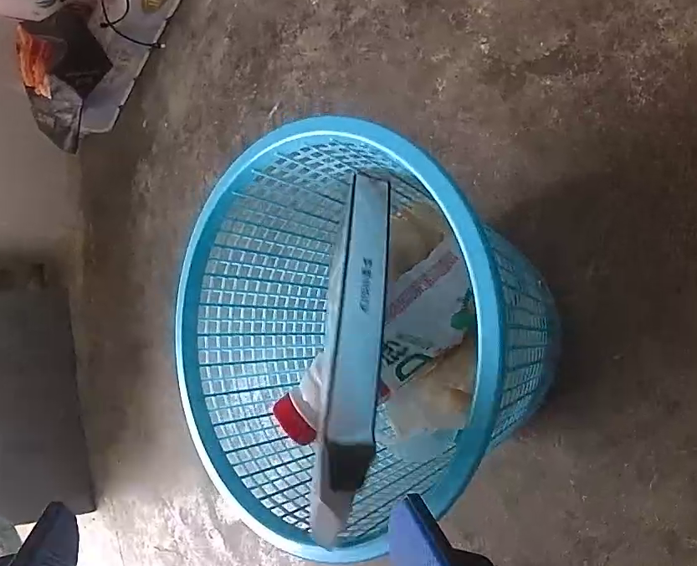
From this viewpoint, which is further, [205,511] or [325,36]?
[205,511]

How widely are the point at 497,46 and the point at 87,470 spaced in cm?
115.3

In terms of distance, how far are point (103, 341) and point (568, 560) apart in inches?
36.90

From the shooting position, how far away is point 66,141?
2.819 feet

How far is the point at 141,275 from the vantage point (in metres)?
0.859

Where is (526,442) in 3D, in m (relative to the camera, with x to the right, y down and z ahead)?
(0.153, 0.123, 0.398)

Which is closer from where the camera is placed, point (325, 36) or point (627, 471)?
point (627, 471)

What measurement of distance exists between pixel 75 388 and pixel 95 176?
1.658ft

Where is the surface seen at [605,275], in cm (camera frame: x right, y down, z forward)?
(20.1, -1.4, 36.6)

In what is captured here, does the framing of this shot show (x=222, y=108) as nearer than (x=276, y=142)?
No

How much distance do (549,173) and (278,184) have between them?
8.77 inches

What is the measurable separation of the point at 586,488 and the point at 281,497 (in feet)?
0.797

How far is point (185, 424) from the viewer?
2.459 ft

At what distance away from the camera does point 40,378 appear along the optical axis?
3.333 feet

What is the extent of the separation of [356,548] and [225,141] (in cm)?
60.1

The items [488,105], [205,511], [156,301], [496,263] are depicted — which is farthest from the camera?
[156,301]

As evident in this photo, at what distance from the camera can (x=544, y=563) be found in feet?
1.211

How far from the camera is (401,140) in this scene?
235 millimetres

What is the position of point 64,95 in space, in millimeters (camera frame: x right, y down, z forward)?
(-477, -360, 779)

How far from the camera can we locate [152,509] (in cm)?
81.6

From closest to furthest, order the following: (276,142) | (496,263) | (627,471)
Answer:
1. (496,263)
2. (276,142)
3. (627,471)

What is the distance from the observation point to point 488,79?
17.23 inches

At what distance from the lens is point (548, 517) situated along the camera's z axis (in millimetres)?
375
